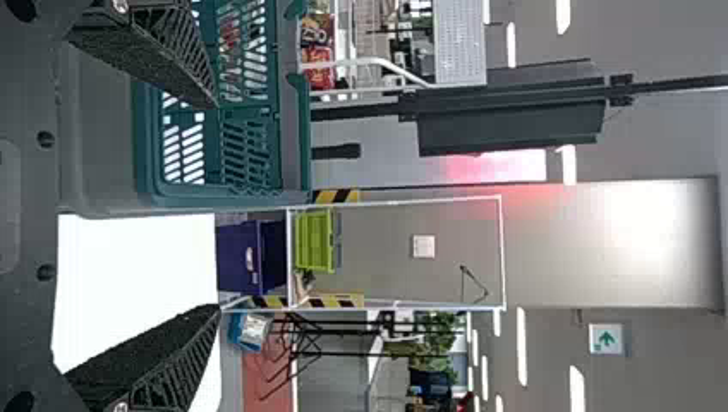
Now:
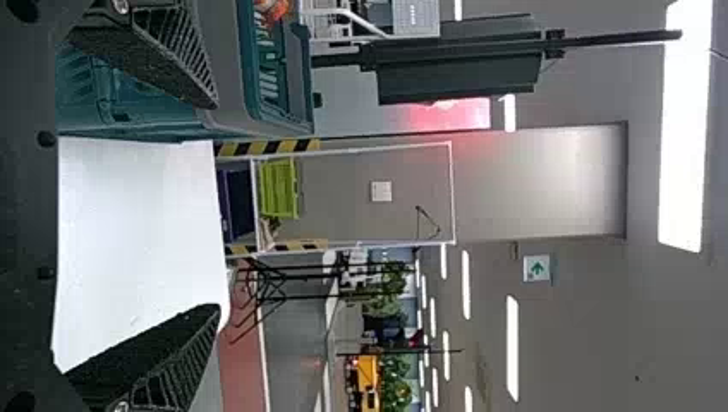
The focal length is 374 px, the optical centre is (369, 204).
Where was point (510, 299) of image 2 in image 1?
[574, 370]
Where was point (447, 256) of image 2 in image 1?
[500, 313]
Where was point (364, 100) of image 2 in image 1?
[405, 151]
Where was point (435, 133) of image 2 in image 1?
[481, 185]
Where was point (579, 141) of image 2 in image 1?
[658, 197]
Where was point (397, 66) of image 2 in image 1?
[440, 115]
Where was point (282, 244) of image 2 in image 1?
[316, 298]
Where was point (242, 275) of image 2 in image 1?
[277, 326]
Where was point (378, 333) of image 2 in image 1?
[424, 389]
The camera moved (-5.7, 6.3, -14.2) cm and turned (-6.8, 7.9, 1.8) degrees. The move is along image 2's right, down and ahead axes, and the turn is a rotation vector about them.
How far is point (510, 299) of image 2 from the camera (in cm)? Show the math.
Same point in image 1: (574, 370)
Lens distortion: small
Corrected for the turn = (574, 370) rotated by (6.8, -7.9, -1.8) degrees = (508, 306)
Disparity in y = 306 - 299 = 7 px, too small to triangulate
Estimated depth ≈ 436.3 cm
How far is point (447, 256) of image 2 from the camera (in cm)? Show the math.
Same point in image 1: (500, 313)
Lens distortion: small
Corrected for the turn = (500, 313) rotated by (6.8, -7.9, -1.8) degrees = (444, 260)
Disparity in y = 260 - 256 = 4 px, too small to triangulate
Estimated depth ≈ 626.6 cm
